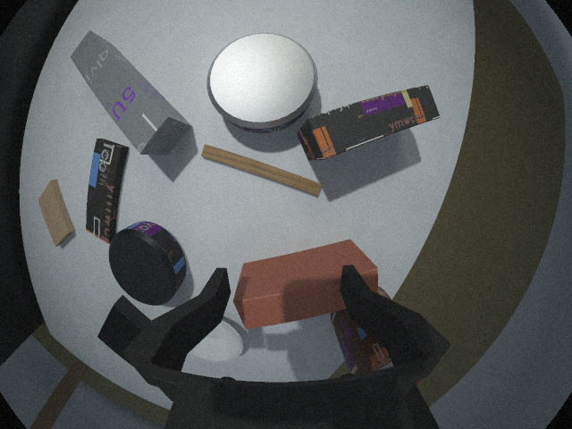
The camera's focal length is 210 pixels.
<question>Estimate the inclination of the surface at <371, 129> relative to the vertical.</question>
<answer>~90 degrees.</answer>
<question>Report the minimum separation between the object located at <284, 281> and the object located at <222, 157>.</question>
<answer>~5.0 centimetres.</answer>
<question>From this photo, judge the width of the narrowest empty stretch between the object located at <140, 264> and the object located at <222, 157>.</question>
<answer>~8.1 centimetres.</answer>
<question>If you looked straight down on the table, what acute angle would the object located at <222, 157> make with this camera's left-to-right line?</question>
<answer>~20 degrees.</answer>
